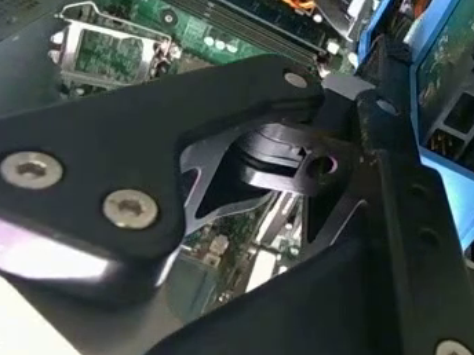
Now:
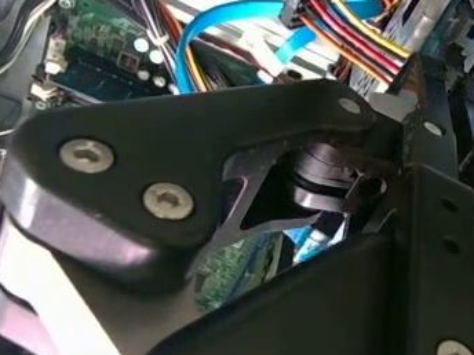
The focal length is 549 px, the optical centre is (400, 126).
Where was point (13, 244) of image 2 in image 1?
on the gripper
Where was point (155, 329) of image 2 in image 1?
on the gripper
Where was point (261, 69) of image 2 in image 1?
out of view
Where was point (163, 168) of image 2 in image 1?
on the gripper
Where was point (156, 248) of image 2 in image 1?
on the gripper
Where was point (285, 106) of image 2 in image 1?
on the gripper
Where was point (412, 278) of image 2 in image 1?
on the gripper
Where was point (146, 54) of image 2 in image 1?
out of view
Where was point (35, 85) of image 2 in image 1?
out of view
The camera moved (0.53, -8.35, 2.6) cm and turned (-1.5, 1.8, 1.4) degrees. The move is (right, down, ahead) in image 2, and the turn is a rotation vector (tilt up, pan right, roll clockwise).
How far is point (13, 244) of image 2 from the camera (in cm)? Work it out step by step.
In image 1: it moves with the camera, so can't triangulate
Depth ≈ 6.9 cm
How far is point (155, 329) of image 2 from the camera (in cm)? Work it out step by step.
In image 1: it moves with the camera, so can't triangulate
Depth ≈ 6.4 cm
